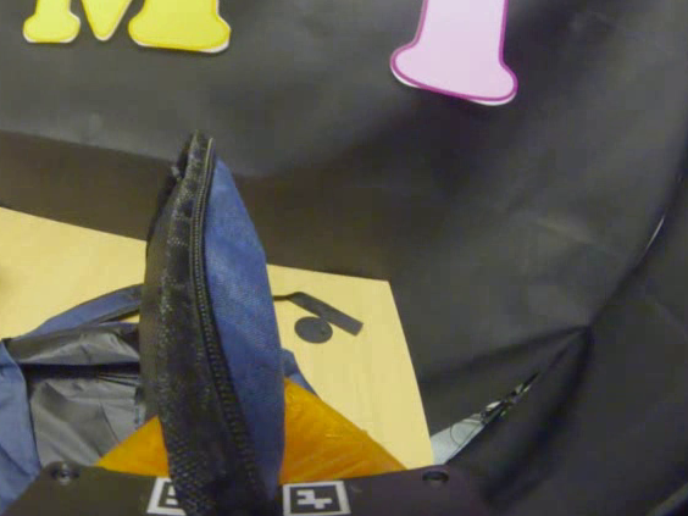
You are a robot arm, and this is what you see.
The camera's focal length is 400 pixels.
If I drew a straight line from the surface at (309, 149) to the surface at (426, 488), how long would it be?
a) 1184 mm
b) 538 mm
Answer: b
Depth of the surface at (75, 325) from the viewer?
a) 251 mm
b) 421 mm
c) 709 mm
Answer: b
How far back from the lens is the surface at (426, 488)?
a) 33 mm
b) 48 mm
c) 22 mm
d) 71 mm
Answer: d
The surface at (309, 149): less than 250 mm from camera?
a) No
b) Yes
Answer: a
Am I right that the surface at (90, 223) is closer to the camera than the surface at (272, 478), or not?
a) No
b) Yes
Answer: a
